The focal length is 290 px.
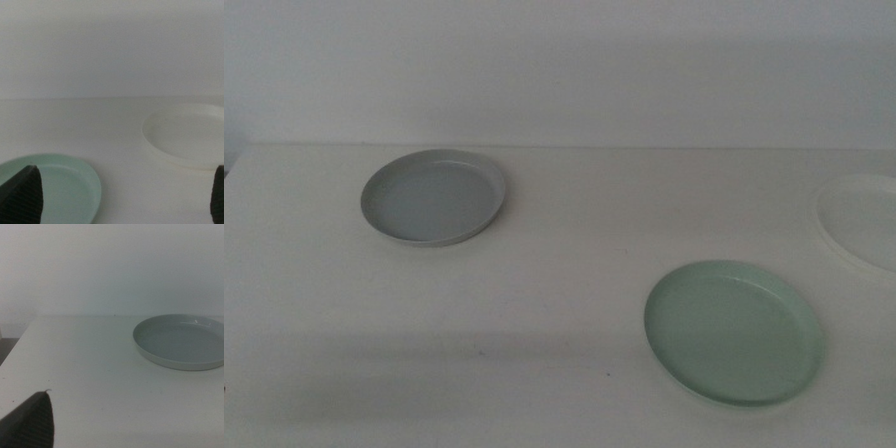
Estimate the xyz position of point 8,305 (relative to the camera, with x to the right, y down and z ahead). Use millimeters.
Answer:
(-221, -64, 646)

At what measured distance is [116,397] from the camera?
0.398 meters

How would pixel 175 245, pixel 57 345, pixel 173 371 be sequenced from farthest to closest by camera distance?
1. pixel 175 245
2. pixel 57 345
3. pixel 173 371

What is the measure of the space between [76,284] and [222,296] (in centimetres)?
31.1

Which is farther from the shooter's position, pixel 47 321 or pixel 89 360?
pixel 47 321

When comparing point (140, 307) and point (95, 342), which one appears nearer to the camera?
point (95, 342)

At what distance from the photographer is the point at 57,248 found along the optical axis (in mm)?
584

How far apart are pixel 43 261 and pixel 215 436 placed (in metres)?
0.453

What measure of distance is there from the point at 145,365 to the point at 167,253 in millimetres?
246

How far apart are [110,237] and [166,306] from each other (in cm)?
18.4

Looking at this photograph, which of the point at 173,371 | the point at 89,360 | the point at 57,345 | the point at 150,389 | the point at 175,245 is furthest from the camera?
the point at 175,245

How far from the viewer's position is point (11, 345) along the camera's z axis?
0.631 metres

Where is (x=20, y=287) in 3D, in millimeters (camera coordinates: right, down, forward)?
(-188, -102, 625)

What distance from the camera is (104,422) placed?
0.358 meters

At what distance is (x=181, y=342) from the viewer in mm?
524

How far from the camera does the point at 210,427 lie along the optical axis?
0.344m

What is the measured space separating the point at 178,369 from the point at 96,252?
0.949 feet

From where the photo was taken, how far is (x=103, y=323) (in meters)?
0.615

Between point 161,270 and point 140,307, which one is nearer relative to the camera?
point 161,270

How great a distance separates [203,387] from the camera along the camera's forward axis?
0.412 meters

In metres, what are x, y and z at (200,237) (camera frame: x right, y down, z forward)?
(0.172, -0.192, 0.562)

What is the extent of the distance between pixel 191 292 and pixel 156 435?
1.199 ft

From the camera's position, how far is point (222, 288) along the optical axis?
1.993ft
